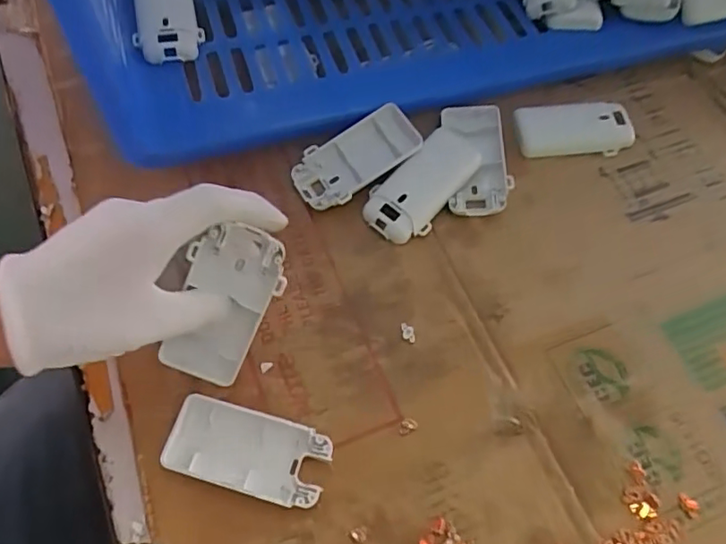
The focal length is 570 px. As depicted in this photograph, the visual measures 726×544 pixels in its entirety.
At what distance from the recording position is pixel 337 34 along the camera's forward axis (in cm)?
48.1

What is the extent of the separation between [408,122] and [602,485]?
27.2cm

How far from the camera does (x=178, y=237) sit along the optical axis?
288mm

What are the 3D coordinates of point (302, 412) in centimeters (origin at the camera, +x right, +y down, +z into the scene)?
(-3.8, 8.8, 36.0)

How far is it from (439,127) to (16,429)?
16.11 inches

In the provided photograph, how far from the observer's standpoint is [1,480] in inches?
17.33

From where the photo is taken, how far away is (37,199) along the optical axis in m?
0.43

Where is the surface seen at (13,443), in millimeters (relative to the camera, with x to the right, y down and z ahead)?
(-274, 135, 450)

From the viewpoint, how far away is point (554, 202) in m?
0.43

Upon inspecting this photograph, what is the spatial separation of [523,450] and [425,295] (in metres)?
0.12

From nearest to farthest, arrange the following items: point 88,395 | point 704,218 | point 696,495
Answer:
point 696,495 < point 88,395 < point 704,218

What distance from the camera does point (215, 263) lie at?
316 millimetres

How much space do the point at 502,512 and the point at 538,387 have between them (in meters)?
0.08

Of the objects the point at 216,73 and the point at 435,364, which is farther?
the point at 216,73

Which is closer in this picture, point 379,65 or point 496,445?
point 496,445

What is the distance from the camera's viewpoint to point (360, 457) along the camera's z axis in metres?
0.35

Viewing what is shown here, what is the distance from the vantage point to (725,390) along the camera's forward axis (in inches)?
14.29

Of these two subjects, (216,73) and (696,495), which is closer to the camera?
(696,495)

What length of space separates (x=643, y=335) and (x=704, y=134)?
0.20 metres

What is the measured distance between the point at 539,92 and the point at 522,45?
0.04 m

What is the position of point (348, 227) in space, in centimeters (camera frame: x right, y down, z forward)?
(-1.1, -3.3, 42.0)

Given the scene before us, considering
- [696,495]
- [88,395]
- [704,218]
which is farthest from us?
[704,218]

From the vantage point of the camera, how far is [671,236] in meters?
0.42
